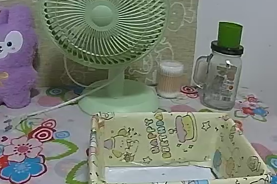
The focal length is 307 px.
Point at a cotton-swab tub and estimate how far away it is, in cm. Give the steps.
Pixel: (171, 77)
Edge pixels: (157, 78), (187, 81)
Apparent size = sqrt((187 - 157)^2 + (81 - 78)^2) = 30 px
Real size ≈ 7.0 cm
Depth = focal length * real size / apparent size = 307 * 7.0 / 30 = 71.6 cm
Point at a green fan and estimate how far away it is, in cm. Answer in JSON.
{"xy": [103, 23], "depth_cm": 46.3}
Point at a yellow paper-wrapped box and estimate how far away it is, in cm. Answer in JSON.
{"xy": [173, 182], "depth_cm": 28.6}
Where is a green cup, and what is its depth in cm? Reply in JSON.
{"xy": [230, 34], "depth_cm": 56.4}
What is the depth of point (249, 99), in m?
0.693
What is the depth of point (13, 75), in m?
0.615
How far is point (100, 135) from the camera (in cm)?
40.4
